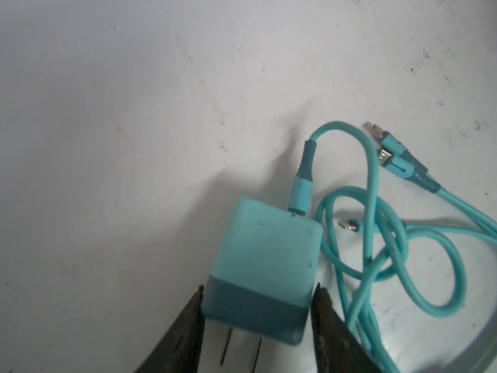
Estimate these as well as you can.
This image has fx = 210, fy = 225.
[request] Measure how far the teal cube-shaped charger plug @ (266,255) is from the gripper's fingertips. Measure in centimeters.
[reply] 2.7 cm
